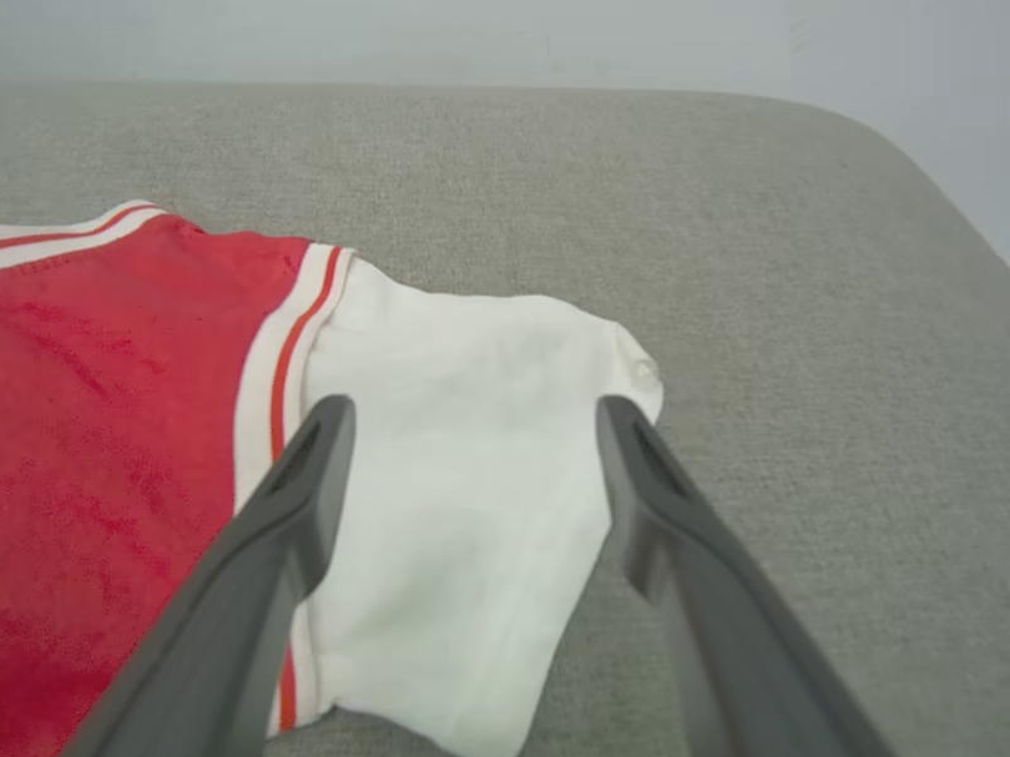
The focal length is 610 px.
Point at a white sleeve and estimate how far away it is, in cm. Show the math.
Location: (474, 377)
Edge pixels: (379, 715), (511, 298)
Span in pixels = √((511 - 379)² + (715 - 298)²) = 437 px
Actual span ≈ 13.1 cm
Distance from the camera = focal length × actual span / span in pixels = 610 × 13.1 / 437 = 18.3 cm
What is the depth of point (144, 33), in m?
0.451
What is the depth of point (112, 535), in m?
0.155
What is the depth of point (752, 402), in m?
0.207
